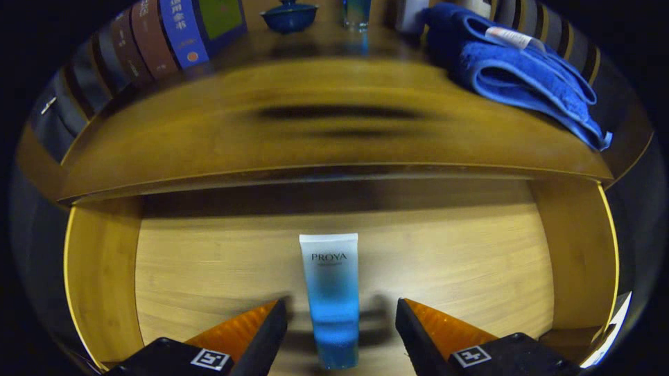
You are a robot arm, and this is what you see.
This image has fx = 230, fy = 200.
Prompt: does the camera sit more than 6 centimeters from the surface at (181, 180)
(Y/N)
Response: Y.

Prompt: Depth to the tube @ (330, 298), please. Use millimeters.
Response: 113

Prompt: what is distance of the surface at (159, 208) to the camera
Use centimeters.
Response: 20.4

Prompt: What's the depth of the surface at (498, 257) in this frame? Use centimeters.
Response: 17.4

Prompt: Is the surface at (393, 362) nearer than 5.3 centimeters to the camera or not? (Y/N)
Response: N.

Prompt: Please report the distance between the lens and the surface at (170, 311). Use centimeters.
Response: 14.6

